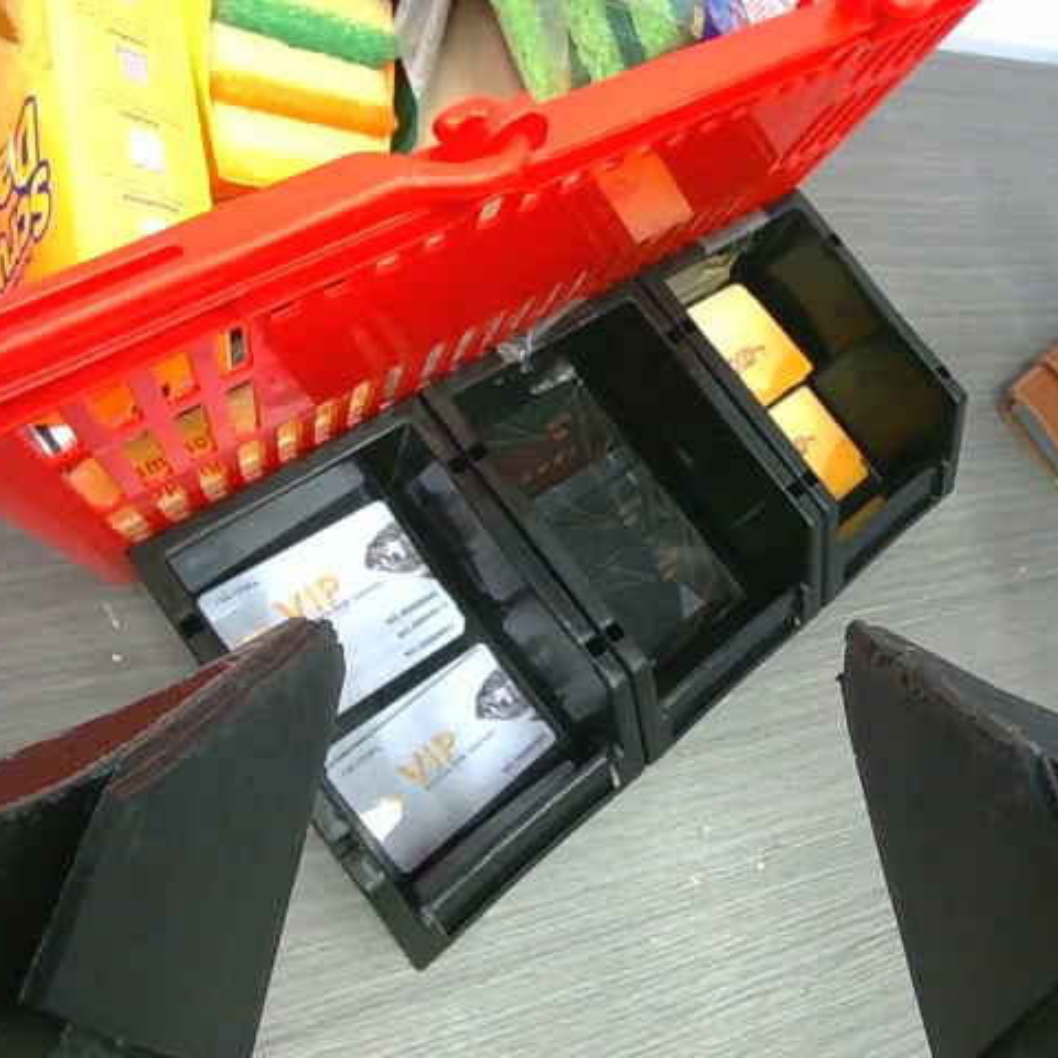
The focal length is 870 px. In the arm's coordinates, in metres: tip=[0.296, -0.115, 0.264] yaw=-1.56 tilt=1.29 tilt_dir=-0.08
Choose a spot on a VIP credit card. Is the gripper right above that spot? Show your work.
VIP credit card: pixel (446, 748)
Going straight down, the gripper lands at: (419, 789)
Error right in the picture ≈ 0.010 m
Error up in the picture ≈ 0.018 m
Picture right, in the arm's axes = (cos(yaw), sin(yaw)) = (cos(-1.56), sin(-1.56)) = (0.011, -1.000)
Picture up, in the arm's axes = (-sin(yaw), cos(yaw)) = (1.000, 0.011)
Move = error right × picture right + error up × picture up = 0.010 × (0.011, -1.000) + 0.018 × (1.000, 0.011) = (0.018, -0.010) m
Goal = tip + move = (0.296, -0.115) + (0.018, -0.010) = (0.314, -0.125) m
Length of the move = √(0.018² + (-0.010)²) = 0.021 m
Lined up (within 0.02 m)? 0.021 ≥ 0.02, so no
